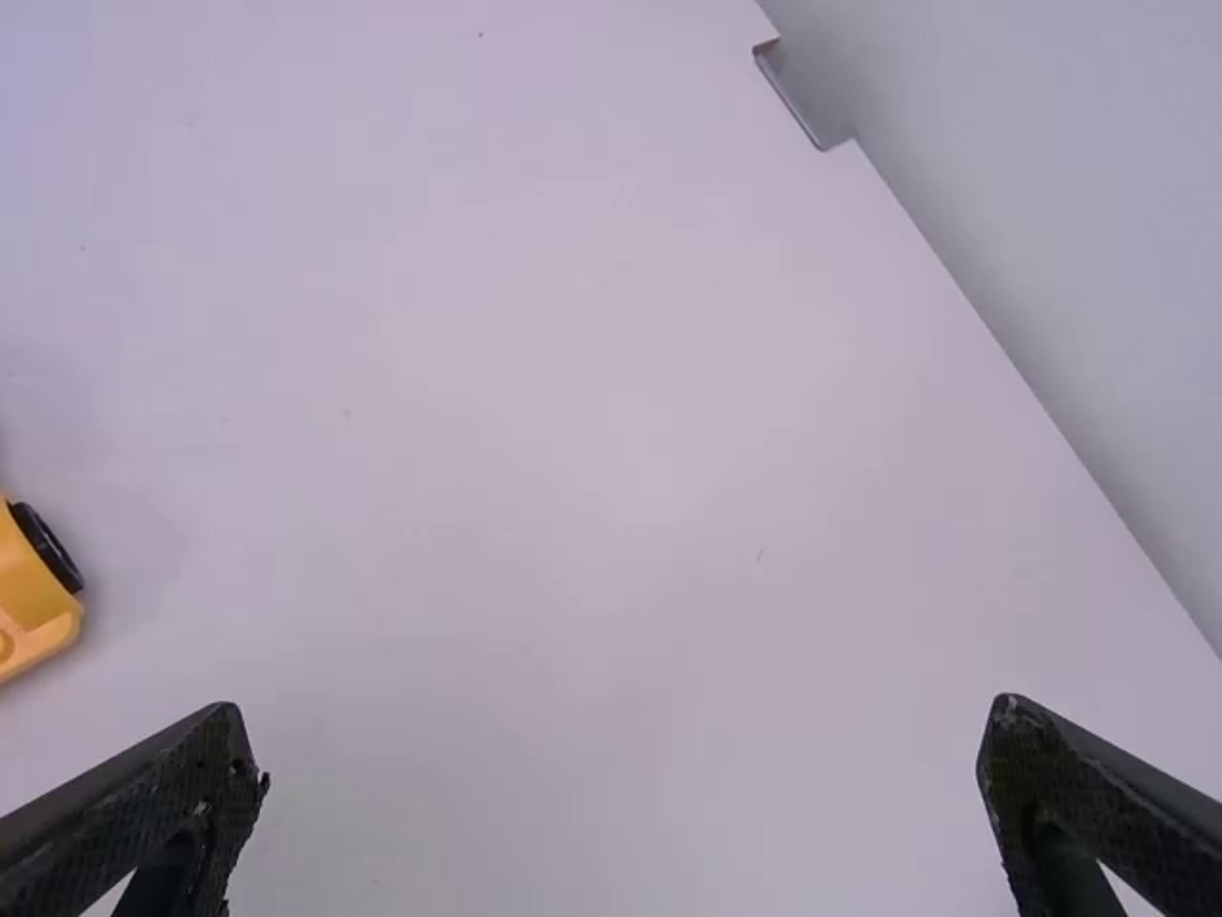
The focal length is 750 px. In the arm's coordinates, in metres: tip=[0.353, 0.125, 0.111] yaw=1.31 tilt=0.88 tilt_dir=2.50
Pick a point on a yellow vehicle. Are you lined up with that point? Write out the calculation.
Yellow vehicle: at (31, 595)
Where the gripper would land if it went straight down: (414, 739)
Gap right in the picture ≈ -0.096 m
Gap up in the picture ≈ 0.032 m
Picture right, in the arm's axes = (cos(yaw), sin(yaw)) = (cos(1.31), sin(1.31)) = (0.258, 0.966)
Picture up, in the arm's axes = (-sin(yaw), cos(yaw)) = (-0.966, 0.258)
Move = gap right × picture right + gap up × picture up = -0.096 × (0.258, 0.966) + 0.032 × (-0.966, 0.258) = (-0.056, -0.084) m
Goal = tip + move = (0.353, 0.125) + (-0.056, -0.084) = (0.297, 0.041) m
Length of the move = √((-0.056)² + (-0.084)²) = 0.101 m
Lined up (within 0.02 m)? 0.101 ≥ 0.02, so no
